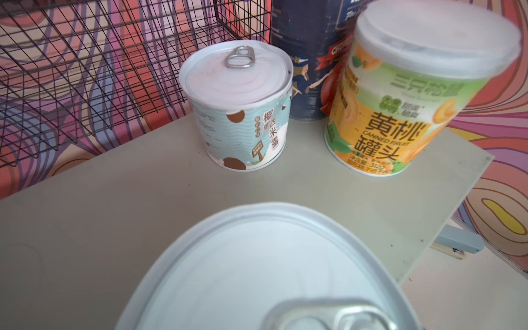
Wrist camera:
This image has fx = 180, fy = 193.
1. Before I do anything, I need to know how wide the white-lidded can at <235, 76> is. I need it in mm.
65
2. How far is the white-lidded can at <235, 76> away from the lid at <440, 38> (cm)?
10.8
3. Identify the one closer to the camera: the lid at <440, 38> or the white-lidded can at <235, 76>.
lid
